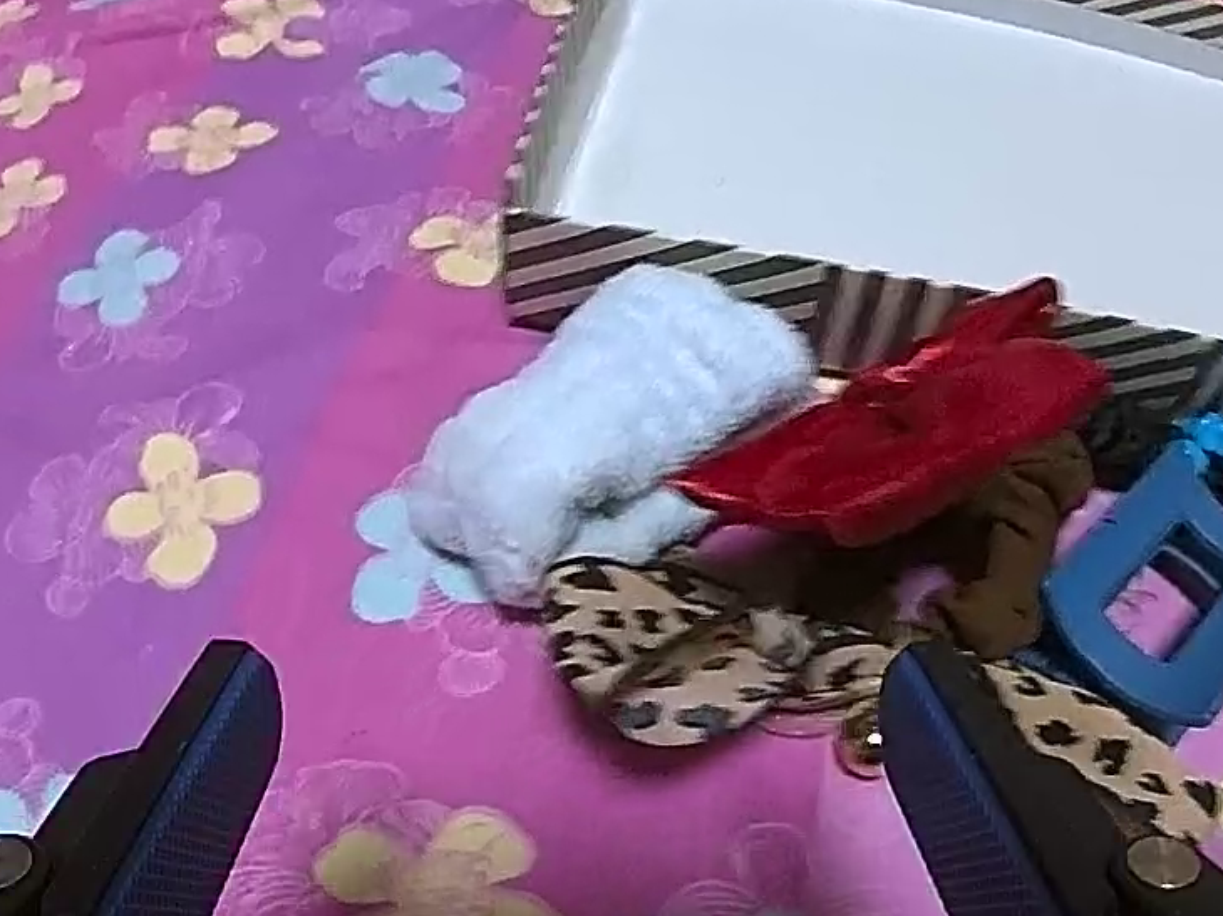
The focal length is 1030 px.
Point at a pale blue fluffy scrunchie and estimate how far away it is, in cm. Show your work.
Pixel: (614, 419)
Endpoints: (467, 564), (768, 310)
Apparent size = sqrt((768 - 467)**2 + (564 - 310)**2) = 394 px
Real size ~ 8.3 cm
Depth = focal length * real size / apparent size = 1030 * 8.3 / 394 = 21.7 cm
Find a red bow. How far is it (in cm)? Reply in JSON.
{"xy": [915, 419], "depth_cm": 15.5}
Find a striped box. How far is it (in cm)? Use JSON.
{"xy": [872, 312], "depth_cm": 24.1}
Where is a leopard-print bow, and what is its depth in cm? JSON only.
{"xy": [697, 653], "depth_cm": 17.7}
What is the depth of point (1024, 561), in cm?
19.1
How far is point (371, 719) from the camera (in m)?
0.199
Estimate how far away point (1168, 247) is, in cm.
30.4
